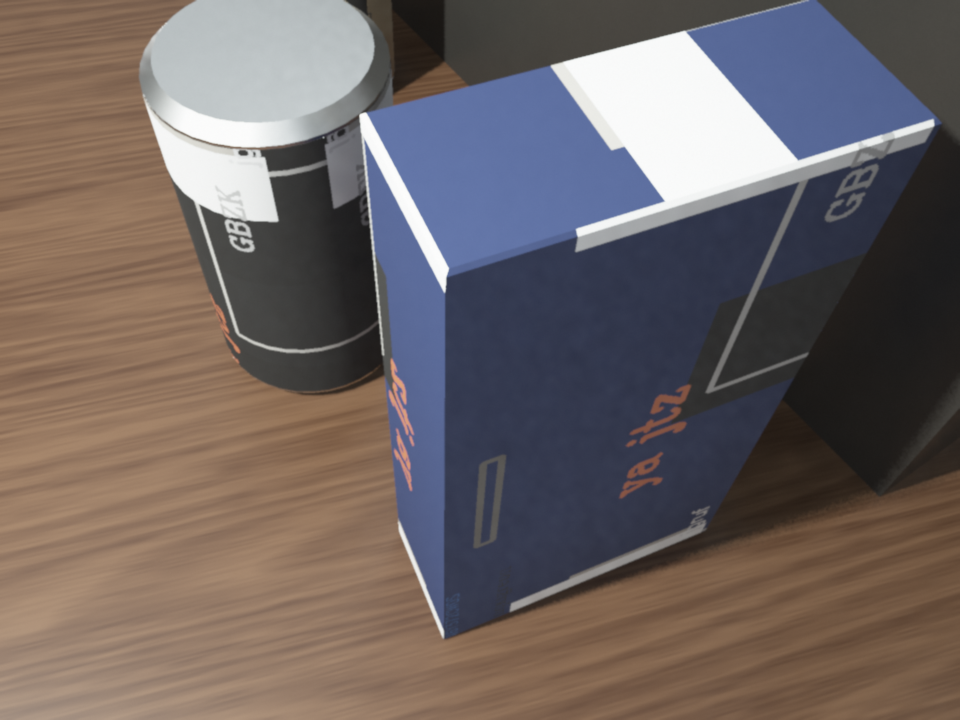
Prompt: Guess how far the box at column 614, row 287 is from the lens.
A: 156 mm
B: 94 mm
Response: A: 156 mm

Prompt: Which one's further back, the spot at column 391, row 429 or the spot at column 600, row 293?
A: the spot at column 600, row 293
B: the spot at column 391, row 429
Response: B: the spot at column 391, row 429

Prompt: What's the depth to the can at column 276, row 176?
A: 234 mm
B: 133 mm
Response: A: 234 mm

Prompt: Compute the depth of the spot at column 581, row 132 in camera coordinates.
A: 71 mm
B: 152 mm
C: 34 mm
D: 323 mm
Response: B: 152 mm

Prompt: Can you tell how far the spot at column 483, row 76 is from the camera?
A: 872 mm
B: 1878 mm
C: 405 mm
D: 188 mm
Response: C: 405 mm

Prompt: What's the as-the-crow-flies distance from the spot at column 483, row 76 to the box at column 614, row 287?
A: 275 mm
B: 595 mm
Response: A: 275 mm

